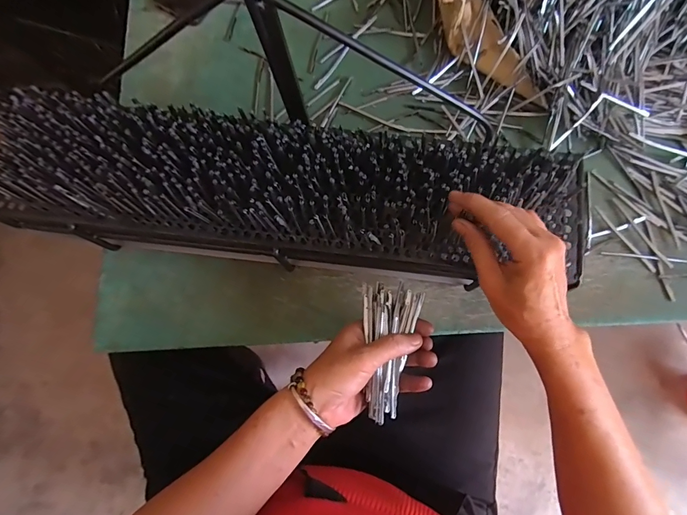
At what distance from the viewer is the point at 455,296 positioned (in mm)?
436

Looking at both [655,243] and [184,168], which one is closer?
[184,168]

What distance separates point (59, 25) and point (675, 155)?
1.42 metres

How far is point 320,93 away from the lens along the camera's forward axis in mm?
523

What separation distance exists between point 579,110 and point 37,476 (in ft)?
4.84

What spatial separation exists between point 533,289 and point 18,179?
1.582 ft

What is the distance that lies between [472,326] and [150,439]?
523 millimetres

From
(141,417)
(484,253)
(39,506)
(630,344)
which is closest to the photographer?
(484,253)

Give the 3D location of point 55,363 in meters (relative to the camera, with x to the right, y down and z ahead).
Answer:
(-0.808, 0.301, 1.132)

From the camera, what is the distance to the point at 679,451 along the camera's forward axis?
0.93 meters

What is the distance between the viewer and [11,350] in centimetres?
115.7

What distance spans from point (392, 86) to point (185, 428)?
0.63 meters

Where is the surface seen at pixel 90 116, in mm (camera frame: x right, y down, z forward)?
(-250, -140, 402)

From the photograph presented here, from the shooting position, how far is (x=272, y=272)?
0.47m

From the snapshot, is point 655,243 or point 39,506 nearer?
point 655,243

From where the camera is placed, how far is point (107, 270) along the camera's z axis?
1.592 feet

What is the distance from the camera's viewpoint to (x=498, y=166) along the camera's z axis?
346 millimetres

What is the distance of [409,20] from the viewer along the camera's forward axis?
0.54m

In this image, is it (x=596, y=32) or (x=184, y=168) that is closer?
(x=184, y=168)

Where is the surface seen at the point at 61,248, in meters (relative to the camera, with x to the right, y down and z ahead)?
(-0.889, -0.026, 1.284)

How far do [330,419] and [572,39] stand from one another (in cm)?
51.9

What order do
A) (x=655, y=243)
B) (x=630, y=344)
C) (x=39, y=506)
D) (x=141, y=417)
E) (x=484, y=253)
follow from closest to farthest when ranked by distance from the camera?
(x=484, y=253)
(x=655, y=243)
(x=141, y=417)
(x=630, y=344)
(x=39, y=506)

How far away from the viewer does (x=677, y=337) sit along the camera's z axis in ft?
3.11
